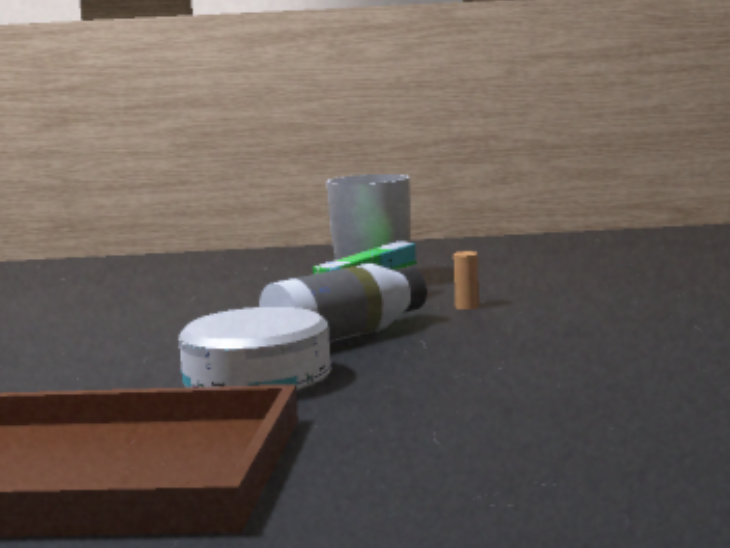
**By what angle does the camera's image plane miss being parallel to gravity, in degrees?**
Roughly 11°.

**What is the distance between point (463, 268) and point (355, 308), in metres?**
Roughly 0.112 meters.

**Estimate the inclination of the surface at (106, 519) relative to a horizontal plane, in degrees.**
Roughly 90°.

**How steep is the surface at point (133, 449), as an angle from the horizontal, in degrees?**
Roughly 0°.

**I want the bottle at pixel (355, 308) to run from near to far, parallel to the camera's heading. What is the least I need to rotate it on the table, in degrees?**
Roughly 52°.

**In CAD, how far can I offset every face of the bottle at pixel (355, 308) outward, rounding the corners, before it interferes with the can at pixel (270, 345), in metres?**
Roughly 0.004 meters.

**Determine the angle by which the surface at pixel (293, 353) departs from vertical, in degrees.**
Roughly 1°.

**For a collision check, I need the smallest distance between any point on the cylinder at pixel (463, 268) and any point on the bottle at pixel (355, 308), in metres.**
Roughly 0.042 meters.

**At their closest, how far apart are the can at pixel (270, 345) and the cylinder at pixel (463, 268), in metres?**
Roughly 0.158 meters.

